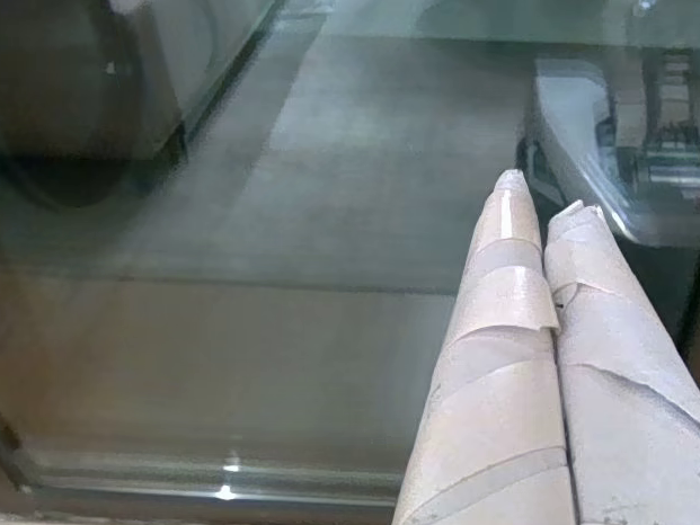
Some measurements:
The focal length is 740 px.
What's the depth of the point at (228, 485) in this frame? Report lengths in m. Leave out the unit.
1.092
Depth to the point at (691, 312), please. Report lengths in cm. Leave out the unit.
73.0
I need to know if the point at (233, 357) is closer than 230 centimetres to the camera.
Yes
